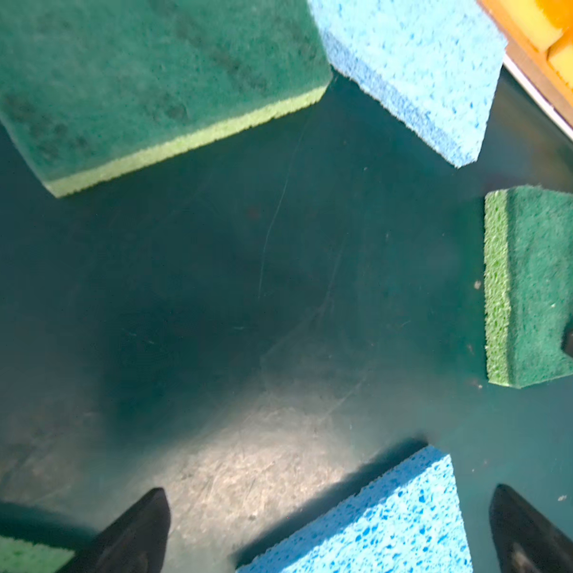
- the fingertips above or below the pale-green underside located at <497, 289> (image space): below
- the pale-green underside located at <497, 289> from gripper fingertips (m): 0.16
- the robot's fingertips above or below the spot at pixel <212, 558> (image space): above
